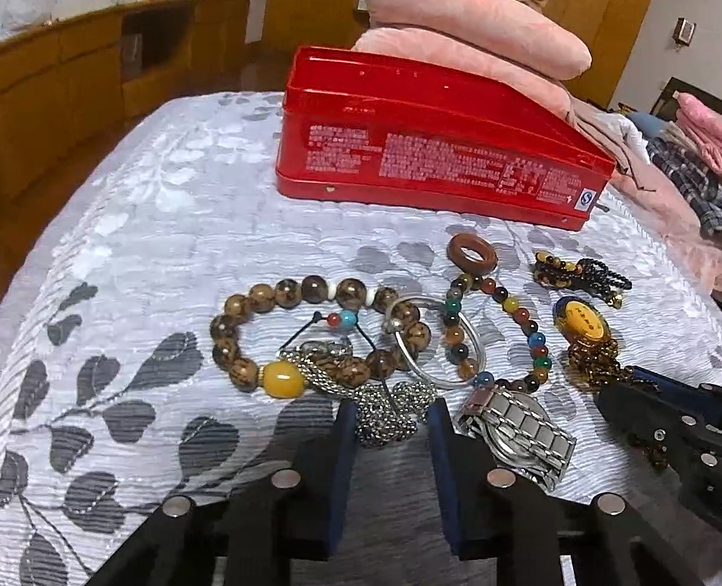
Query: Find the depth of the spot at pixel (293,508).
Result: 66 millimeters.
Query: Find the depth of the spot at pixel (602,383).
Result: 139 millimeters.
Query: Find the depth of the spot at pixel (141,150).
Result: 245 millimeters.
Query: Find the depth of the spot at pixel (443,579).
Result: 84 millimeters.
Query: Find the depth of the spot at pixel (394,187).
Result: 221 millimeters.
